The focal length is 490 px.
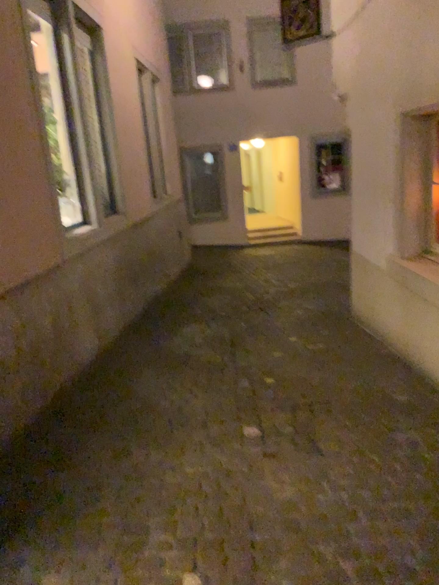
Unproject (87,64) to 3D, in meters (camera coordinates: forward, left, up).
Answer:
(4.82, 1.30, 2.19)

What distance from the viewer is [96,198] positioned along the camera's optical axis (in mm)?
4910

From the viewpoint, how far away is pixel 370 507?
6.62ft

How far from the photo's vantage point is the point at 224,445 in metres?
2.68

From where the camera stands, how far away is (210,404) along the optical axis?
3281 millimetres

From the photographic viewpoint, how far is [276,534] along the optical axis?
6.28ft

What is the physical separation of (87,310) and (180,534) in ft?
8.33

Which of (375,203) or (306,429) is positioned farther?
(375,203)

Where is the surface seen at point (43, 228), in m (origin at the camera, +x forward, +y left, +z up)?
(3.46, 1.24, 0.41)

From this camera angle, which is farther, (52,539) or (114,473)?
(114,473)

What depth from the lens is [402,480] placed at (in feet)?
7.19

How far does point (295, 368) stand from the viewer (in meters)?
3.88

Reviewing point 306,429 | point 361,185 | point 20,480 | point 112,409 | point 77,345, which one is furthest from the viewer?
point 361,185

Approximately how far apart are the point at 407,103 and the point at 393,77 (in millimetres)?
311

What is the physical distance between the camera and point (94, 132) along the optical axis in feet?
16.1

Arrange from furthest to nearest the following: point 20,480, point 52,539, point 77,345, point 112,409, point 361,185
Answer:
point 361,185 > point 77,345 > point 112,409 > point 20,480 > point 52,539

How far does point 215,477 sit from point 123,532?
1.71ft

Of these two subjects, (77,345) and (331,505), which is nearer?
(331,505)

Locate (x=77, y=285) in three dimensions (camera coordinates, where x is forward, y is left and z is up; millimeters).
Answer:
(4012, 1156, 3)

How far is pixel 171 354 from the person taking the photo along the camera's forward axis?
453 centimetres

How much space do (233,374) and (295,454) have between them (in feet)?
4.52

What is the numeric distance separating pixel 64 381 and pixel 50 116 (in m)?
2.09

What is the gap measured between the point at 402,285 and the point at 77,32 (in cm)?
374
